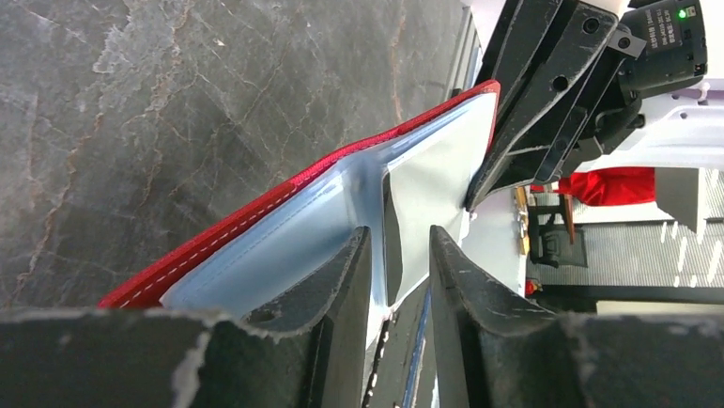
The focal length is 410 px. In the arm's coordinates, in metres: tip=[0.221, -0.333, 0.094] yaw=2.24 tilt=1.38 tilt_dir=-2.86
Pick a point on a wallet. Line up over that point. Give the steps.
Wallet: pixel (388, 184)
Going straight down, the gripper lands at: (231, 246)
Error right in the image ~ -0.008 m (measured parallel to the ground, though from here the point appears right of the landing spot)
Error up in the image ~ 0.018 m
Image right, in the arm's axes = (cos(yaw), sin(yaw)) = (cos(2.24), sin(2.24)) = (-0.620, 0.784)
Image up, in the arm's axes = (-sin(yaw), cos(yaw)) = (-0.784, -0.620)
Move = error right * image right + error up * image up = -0.008 * (-0.620, 0.784) + 0.018 * (-0.784, -0.620) = (-0.009, -0.017) m
Target = tip + move = (0.221, -0.333) + (-0.009, -0.017) = (0.212, -0.350) m
Length of the move = sqrt((-0.009)**2 + (-0.017)**2) = 0.019 m
Lined up before the move (within 0.02 m)? 0.019 < 0.02, so yes
